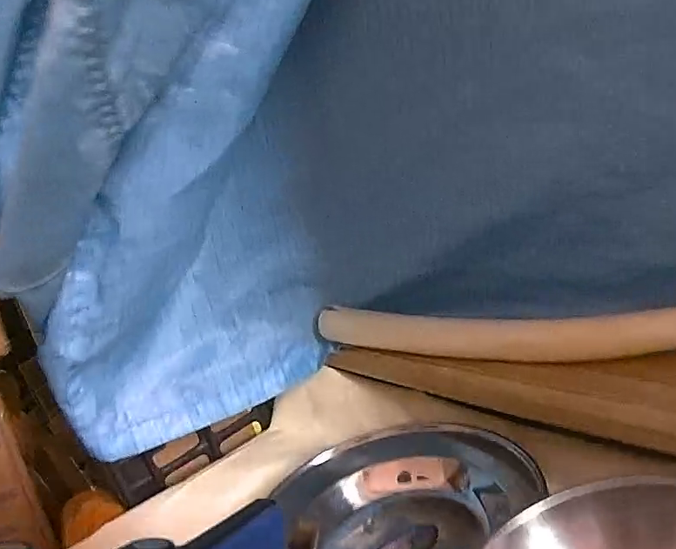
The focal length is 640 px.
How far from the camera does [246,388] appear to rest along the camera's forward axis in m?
0.39

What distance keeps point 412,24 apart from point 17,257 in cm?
22.1

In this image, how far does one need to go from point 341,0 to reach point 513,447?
0.25 metres

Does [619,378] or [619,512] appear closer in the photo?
[619,512]

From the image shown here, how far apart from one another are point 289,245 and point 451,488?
6.60 inches

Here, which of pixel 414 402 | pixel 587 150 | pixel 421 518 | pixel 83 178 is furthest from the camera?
pixel 414 402

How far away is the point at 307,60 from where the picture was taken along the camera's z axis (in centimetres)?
33.8

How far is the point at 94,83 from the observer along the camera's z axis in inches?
8.58

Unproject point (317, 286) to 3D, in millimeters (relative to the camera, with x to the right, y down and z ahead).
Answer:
(-13, 7, 393)

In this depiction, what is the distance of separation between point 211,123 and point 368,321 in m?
0.15

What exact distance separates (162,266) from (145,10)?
0.491 ft

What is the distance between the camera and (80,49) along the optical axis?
202mm

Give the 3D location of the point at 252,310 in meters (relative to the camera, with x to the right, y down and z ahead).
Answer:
(-0.052, 0.021, 0.389)

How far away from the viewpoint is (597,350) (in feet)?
0.93

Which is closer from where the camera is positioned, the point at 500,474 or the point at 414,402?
the point at 500,474

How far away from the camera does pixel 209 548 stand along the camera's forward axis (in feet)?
0.33

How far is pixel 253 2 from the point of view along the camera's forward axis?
26.5 centimetres

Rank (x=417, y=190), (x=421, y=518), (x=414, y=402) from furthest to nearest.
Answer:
(x=414, y=402) → (x=417, y=190) → (x=421, y=518)

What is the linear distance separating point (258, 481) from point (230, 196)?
0.17 meters

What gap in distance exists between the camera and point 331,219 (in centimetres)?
37.4

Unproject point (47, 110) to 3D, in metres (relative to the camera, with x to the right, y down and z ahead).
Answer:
(-0.110, -0.062, 0.217)

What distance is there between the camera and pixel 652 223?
27.8 centimetres
